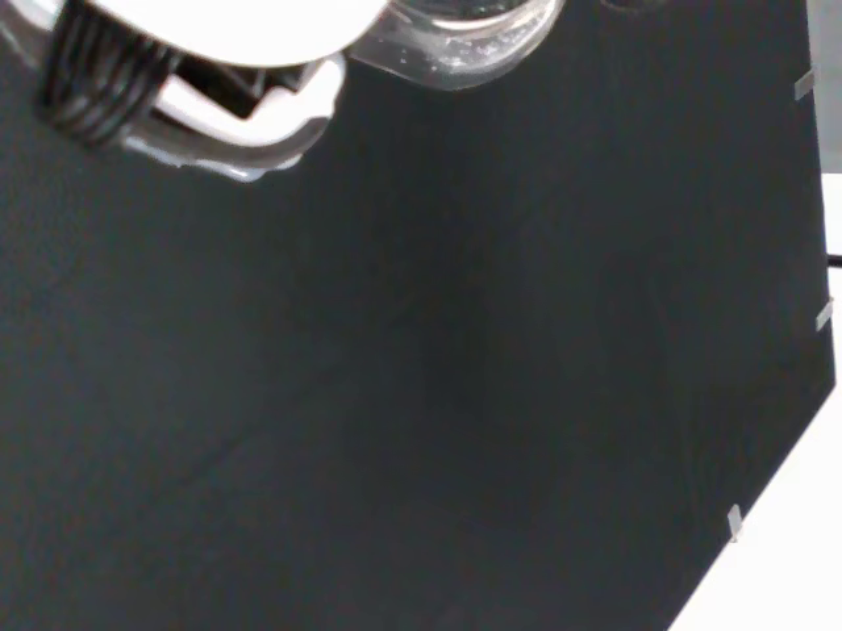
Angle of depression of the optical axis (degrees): 46
